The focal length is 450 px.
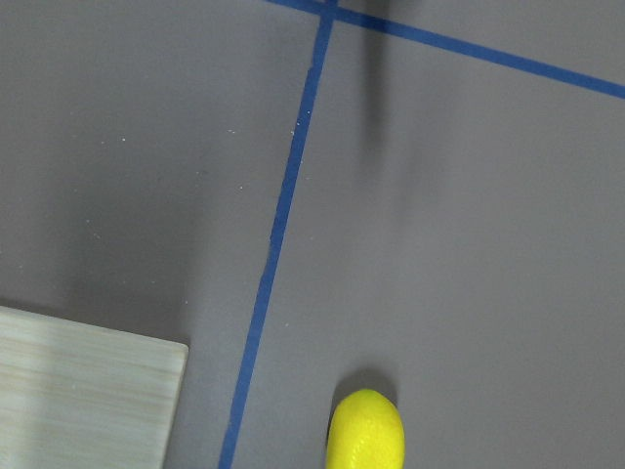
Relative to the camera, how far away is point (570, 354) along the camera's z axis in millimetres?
360

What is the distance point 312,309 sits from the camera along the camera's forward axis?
0.342 meters

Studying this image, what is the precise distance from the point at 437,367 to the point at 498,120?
7.76 inches

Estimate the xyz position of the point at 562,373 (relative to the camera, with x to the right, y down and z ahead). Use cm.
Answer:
(19.9, 11.2, 36.0)

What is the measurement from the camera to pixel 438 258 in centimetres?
34.9

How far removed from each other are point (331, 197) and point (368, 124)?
62mm

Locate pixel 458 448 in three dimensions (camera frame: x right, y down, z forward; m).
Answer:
(0.114, 0.170, 0.355)

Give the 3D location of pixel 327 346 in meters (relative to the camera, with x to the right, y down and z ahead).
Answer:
(0.011, 0.086, 0.344)

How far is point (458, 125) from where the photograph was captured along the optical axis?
1.136 feet

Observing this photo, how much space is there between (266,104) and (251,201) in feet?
0.240

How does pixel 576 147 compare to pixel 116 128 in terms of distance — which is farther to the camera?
pixel 576 147

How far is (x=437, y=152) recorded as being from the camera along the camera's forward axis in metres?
0.346

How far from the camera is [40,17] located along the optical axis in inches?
12.59

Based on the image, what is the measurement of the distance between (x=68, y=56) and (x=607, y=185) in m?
0.420

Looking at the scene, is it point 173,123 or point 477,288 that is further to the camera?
point 477,288

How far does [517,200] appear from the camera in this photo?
0.352m

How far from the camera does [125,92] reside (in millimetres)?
326

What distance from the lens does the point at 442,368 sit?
35.2cm

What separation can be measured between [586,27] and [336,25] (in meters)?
0.198

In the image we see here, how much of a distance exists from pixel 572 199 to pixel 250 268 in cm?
25.8
